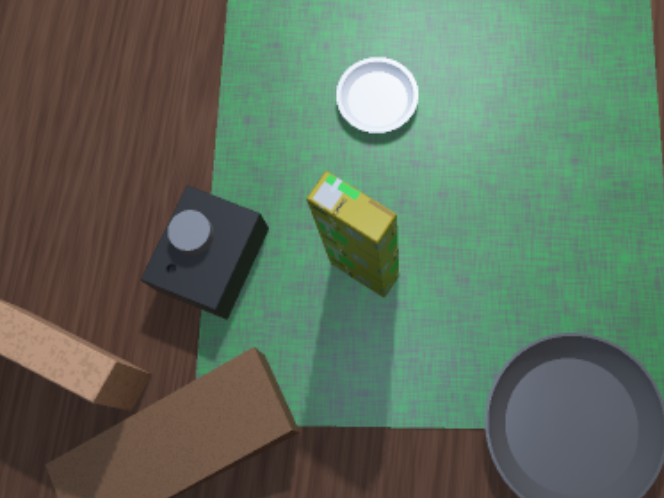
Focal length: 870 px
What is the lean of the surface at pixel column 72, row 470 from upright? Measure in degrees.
75

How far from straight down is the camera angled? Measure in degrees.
15

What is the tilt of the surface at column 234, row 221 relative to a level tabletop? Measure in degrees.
0

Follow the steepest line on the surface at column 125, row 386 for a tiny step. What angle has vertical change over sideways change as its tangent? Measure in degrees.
90

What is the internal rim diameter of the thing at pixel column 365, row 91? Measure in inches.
2

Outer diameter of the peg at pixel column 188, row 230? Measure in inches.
1

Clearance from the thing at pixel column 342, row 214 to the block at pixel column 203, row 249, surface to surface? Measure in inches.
2

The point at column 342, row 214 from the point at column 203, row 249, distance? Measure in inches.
7

